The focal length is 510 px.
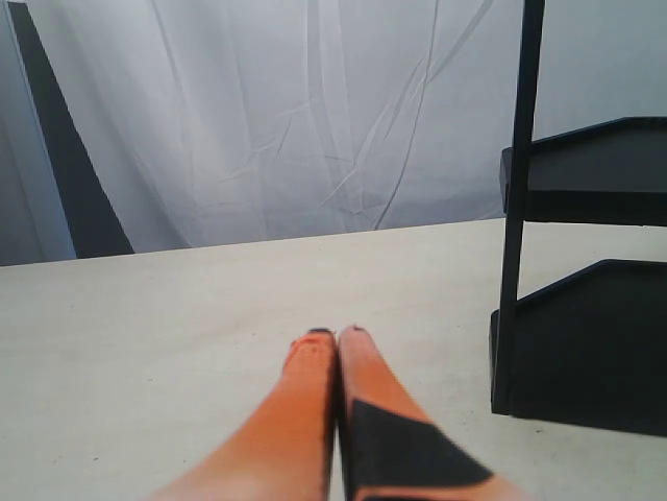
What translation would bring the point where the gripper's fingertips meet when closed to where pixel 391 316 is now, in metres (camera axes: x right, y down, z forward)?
(0.059, 0.059, 0.402)

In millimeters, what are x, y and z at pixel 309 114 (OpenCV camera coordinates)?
(-32, -160, 729)

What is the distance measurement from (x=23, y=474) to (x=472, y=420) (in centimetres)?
33.2

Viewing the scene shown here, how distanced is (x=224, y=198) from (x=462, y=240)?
0.359 metres

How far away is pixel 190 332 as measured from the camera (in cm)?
52.1

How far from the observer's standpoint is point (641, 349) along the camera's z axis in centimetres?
43.2

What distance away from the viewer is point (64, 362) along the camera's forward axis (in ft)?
1.604

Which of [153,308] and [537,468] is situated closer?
[537,468]

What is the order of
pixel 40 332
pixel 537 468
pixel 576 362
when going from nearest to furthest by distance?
pixel 537 468 → pixel 576 362 → pixel 40 332

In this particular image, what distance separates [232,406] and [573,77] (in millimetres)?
606

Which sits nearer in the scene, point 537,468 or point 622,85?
point 537,468

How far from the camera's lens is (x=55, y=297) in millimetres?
603

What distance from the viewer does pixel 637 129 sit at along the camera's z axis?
0.423 m

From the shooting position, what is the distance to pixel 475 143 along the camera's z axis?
2.460 ft

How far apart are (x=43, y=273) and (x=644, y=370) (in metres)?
0.672

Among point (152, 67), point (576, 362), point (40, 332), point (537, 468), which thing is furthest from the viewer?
point (152, 67)

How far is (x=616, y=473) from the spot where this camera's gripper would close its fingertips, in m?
0.322

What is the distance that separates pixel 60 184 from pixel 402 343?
1.984 ft

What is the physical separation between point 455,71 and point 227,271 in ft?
1.336

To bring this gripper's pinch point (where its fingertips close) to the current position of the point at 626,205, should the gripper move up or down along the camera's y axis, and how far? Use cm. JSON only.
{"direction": "up", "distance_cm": 4.5}

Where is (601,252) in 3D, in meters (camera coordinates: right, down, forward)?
(0.318, 0.029, 0.609)

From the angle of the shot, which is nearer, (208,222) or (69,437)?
(69,437)

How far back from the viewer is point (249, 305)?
0.562m

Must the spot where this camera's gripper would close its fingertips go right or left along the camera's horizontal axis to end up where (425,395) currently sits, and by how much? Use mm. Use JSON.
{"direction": "right", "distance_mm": 75}

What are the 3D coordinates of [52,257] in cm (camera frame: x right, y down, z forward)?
(-44.7, 4.8, 83.1)

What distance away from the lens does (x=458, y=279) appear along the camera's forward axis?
579 millimetres

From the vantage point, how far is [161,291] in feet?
1.973
